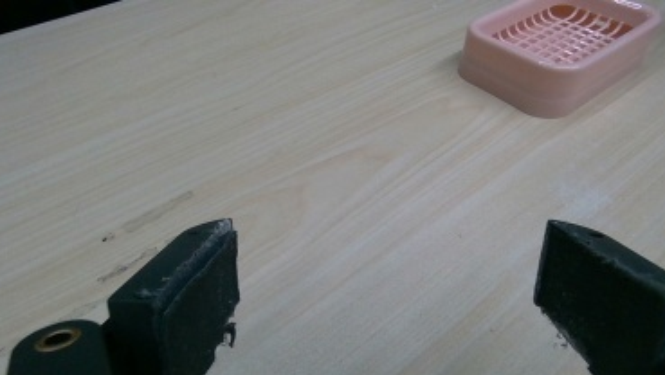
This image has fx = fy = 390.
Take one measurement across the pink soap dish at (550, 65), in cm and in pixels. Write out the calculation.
Actual size ~ 12.9 cm
Opposite edges: (462, 58), (642, 58)
Apparent size = 642 - 462 = 180 px
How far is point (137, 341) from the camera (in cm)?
6.5
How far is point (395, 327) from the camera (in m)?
0.168
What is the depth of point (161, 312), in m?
0.064
